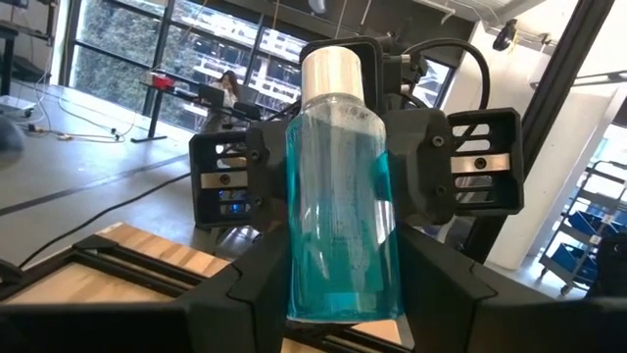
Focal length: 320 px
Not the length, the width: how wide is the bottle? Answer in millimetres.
32
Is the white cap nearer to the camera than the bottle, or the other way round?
bottle
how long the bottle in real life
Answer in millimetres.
90
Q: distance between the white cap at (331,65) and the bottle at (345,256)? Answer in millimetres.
65
